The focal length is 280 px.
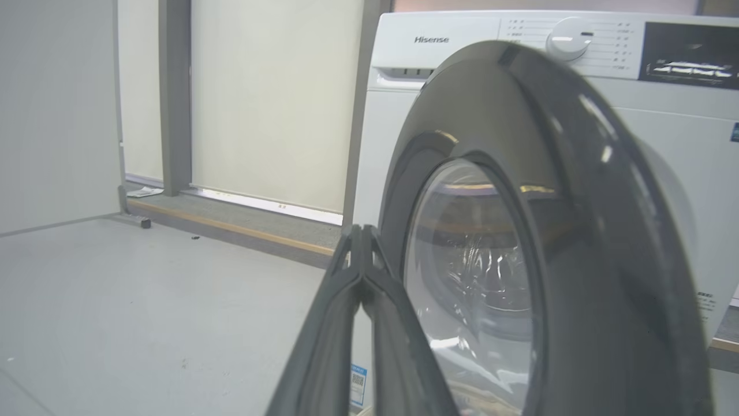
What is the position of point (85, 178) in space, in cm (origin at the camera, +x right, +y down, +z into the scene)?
(-151.7, -12.2, 147.0)

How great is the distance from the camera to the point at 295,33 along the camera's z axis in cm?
151.3

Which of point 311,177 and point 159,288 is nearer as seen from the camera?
point 159,288

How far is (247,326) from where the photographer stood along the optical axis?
92.8 cm

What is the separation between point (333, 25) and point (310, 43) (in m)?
0.154

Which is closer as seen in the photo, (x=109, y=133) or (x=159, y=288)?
(x=159, y=288)

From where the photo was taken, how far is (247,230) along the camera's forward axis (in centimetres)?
149.9

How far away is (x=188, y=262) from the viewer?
1.324 m

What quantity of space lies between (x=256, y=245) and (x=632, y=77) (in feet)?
4.966

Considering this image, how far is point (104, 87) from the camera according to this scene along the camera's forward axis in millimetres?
1426

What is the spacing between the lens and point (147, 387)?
0.673m

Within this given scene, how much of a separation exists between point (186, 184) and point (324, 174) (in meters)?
1.028

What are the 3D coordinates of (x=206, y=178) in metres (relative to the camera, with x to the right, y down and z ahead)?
(-1.094, -0.153, 1.918)

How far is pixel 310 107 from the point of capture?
1572 millimetres

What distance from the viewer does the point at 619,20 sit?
0.374 metres

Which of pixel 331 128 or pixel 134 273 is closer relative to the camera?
pixel 134 273

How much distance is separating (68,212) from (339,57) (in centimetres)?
166.0

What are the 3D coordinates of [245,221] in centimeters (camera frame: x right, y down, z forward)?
(-68.4, 11.4, 159.4)

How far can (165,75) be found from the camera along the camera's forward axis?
1.649 m

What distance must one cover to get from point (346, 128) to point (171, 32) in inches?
47.39

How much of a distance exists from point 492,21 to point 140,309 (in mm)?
1295

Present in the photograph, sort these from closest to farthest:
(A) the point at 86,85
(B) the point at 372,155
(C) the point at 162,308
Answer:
1. (B) the point at 372,155
2. (C) the point at 162,308
3. (A) the point at 86,85

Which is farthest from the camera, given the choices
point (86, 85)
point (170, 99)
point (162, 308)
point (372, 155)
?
point (170, 99)
